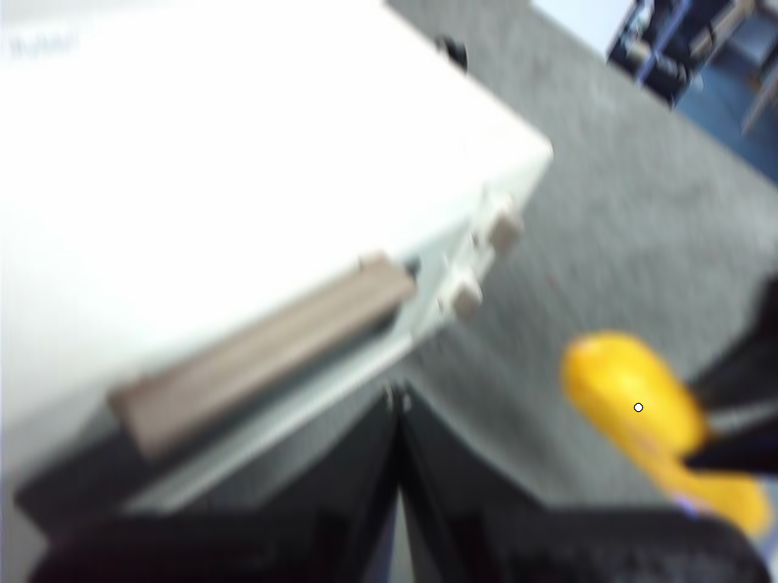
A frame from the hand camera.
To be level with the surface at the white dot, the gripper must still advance 11 cm.
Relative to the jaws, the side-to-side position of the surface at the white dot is 11 cm to the right.
